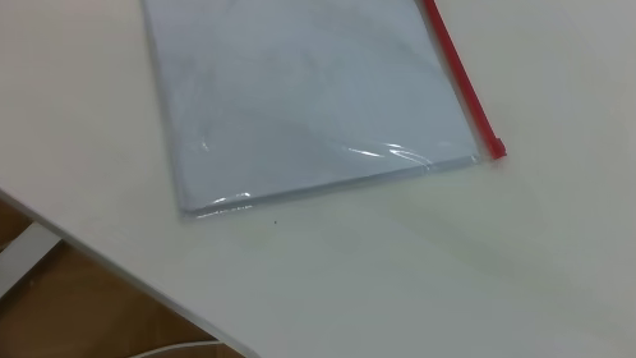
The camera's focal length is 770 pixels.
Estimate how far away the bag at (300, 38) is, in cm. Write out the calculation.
Actual span ≈ 23.2 cm
Opposite edges: (153, 66), (438, 12)
Span in the image = sqrt((438 - 153)^2 + (66 - 12)^2) = 290 px
Depth = focal length * actual span / span in the image = 770 * 23.2 / 290 = 61.6 cm
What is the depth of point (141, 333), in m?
1.263
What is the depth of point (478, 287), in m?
0.520
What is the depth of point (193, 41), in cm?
60.6
